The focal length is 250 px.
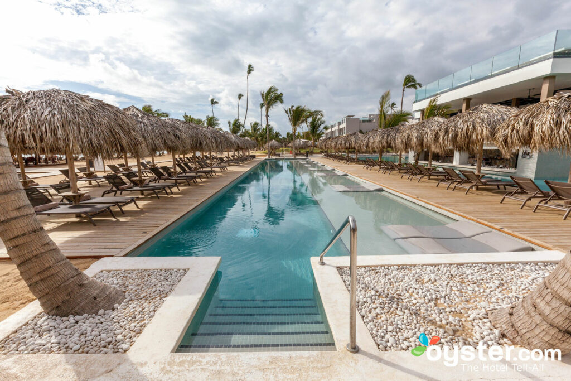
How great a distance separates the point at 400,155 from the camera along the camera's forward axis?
51.8ft

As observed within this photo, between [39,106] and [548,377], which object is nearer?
[548,377]

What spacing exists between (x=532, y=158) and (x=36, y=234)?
1718 centimetres

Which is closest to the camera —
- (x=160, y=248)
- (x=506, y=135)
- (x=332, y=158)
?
(x=160, y=248)

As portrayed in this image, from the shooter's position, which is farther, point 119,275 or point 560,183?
point 560,183

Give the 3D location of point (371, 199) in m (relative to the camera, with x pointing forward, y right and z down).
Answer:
(8.30, 2.90, 0.30)

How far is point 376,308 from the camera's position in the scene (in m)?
2.40

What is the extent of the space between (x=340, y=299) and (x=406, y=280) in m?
0.94

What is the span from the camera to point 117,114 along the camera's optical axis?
6.70 m

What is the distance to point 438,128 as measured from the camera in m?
10.1

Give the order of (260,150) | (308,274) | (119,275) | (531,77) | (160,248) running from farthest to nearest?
(260,150) > (531,77) > (160,248) > (308,274) > (119,275)

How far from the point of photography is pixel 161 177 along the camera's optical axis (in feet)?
33.0

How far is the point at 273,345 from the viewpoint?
7.27ft

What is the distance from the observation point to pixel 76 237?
4391mm

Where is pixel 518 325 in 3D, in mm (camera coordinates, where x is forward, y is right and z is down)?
(1899, 1796, 1041)

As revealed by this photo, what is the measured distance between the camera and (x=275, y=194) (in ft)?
32.1

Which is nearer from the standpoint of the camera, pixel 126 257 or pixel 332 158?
pixel 126 257

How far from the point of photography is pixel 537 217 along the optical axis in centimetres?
522

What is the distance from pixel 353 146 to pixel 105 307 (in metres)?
22.9

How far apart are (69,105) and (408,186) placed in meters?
10.6

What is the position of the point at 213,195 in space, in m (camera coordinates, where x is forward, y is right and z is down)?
(8.60, -2.50, 0.18)

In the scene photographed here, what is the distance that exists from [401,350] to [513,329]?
3.02 feet

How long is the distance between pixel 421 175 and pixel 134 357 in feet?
38.9
